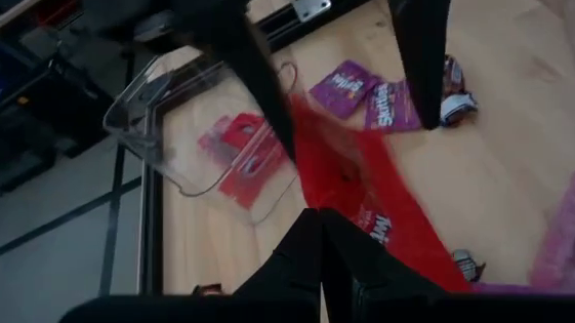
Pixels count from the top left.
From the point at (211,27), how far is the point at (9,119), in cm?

~253.0 centimetres

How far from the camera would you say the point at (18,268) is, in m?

~1.882 metres

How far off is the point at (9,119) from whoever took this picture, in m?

~2.003 metres

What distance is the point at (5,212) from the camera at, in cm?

~225.8 centimetres

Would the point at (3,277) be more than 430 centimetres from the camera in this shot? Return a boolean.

False

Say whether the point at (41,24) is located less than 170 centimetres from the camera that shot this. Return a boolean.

False

